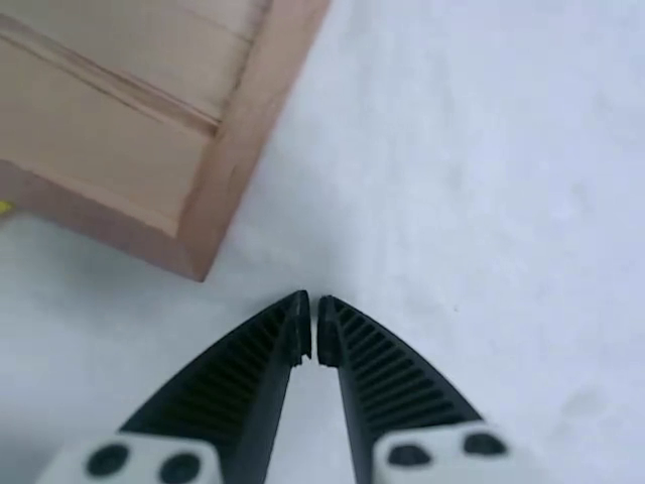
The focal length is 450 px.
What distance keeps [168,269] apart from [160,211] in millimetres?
18

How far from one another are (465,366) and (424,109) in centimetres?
7.4

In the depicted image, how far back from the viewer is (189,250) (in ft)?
0.375

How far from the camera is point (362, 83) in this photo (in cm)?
10.1

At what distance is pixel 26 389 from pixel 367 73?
137 millimetres

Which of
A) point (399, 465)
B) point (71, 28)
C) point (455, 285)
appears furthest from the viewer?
point (455, 285)

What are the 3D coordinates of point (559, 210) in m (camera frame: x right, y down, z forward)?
(0.055, -0.008, 0.112)

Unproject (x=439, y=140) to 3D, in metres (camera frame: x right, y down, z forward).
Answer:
(0.024, -0.024, 0.106)

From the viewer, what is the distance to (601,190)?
110 mm

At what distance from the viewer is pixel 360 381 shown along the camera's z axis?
0.304ft

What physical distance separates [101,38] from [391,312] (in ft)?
0.310

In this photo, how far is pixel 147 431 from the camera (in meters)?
0.079

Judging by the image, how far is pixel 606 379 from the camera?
13.3 centimetres

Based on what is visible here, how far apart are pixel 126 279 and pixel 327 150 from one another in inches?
2.56

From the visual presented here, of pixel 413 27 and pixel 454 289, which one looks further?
pixel 454 289

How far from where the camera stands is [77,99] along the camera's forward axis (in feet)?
0.332

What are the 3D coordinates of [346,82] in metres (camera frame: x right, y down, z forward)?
(0.002, -0.036, 0.101)

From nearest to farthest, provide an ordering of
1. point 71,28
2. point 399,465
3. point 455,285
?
point 399,465
point 71,28
point 455,285

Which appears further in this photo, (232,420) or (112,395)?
(112,395)

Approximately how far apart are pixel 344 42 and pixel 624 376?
12.1 centimetres

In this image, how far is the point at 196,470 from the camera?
0.234ft

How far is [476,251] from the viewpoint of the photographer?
11.7cm

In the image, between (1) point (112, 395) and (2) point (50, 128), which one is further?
(1) point (112, 395)
